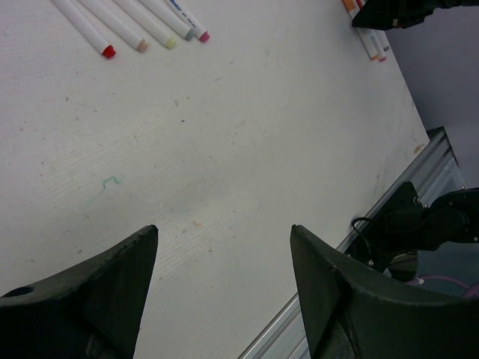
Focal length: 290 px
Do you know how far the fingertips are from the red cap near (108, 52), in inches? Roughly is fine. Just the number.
9

